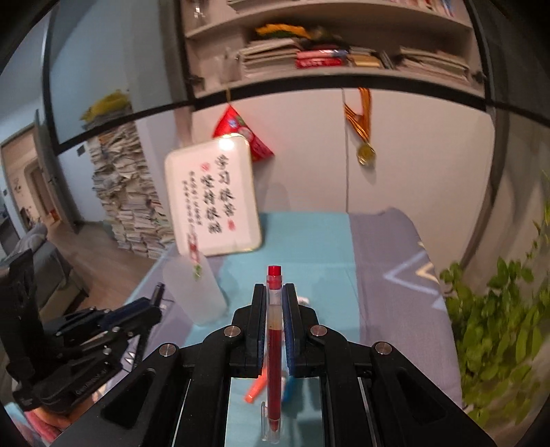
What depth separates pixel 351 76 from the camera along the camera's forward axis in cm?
44.2

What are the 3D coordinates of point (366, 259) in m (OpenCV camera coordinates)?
(0.170, 0.045, 0.359)

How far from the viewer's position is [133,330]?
0.132 metres

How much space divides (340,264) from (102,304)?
1.431 m

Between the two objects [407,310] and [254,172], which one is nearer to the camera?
[407,310]

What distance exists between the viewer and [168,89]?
1.694 feet

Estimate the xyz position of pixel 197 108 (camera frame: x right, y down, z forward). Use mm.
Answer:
(-274, -454, 631)

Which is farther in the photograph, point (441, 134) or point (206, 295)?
point (441, 134)

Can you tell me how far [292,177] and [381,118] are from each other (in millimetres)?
343

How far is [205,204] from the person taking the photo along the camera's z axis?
1.356ft

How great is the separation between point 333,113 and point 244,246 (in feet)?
1.435

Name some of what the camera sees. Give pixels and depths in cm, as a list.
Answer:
- blue desk mat [309, 240]: 43.0 cm
- red gel pen [274, 344]: 10.7 cm
- orange marker [256, 386]: 20.2 cm
- blue pen [287, 388]: 20.2 cm
- tilted calligraphy plaque [213, 196]: 41.0 cm

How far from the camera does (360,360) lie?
0.062m

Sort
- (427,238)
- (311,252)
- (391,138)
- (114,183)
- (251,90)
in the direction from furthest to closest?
(114,183) > (427,238) > (251,90) > (391,138) > (311,252)

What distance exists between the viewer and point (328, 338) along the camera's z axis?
2.85 inches

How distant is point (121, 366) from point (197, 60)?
890 millimetres

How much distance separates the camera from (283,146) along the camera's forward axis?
0.613 metres

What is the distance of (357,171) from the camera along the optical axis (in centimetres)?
58.9
